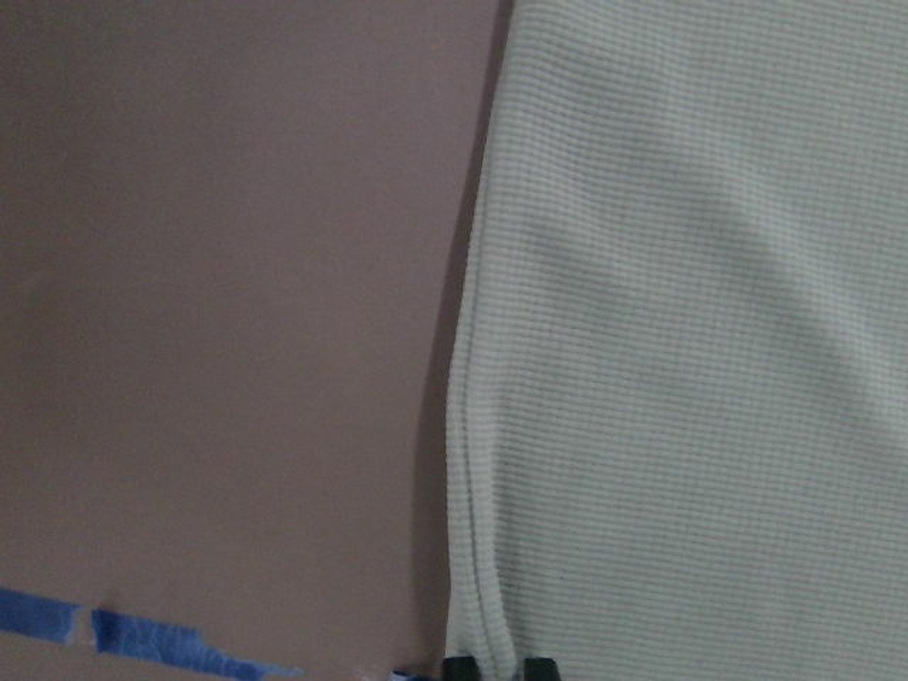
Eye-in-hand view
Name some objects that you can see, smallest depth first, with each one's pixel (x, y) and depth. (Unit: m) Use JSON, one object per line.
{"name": "blue tape", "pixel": [20, 613], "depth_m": 0.153}
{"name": "blue tape", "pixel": [135, 637], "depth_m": 0.155}

